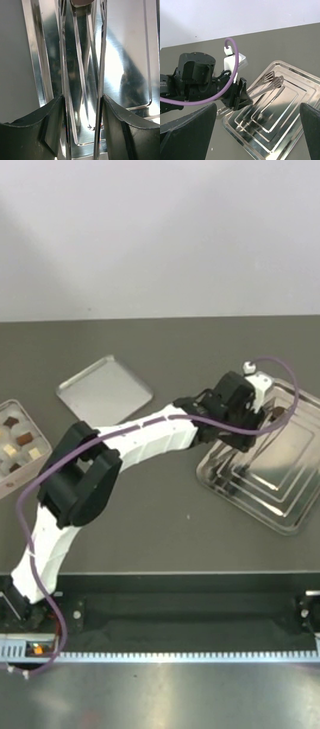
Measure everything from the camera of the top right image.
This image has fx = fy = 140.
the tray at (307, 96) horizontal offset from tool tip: 7in right
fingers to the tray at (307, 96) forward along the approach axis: 8in
